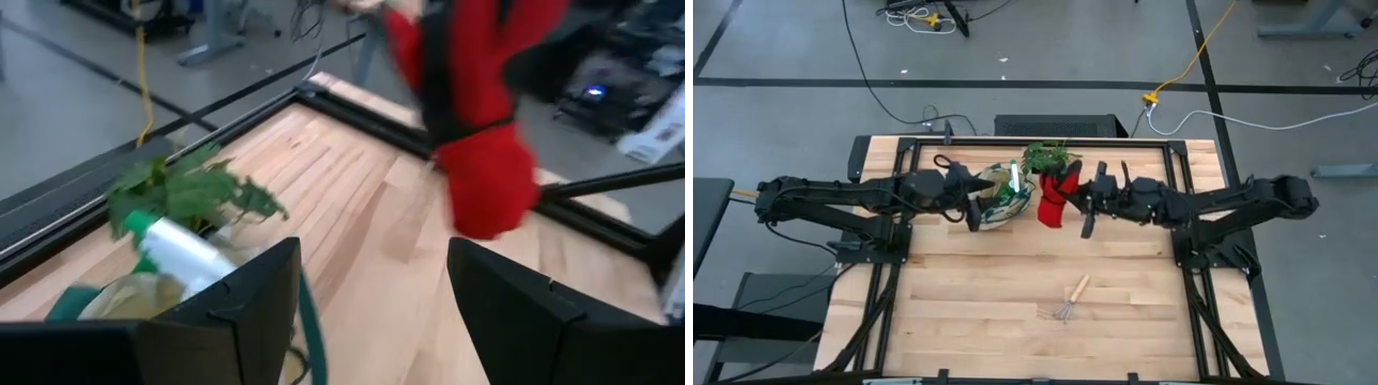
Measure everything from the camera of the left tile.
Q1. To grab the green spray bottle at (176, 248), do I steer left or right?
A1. Left

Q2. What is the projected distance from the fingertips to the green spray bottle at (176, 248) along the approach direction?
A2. About 93 millimeters

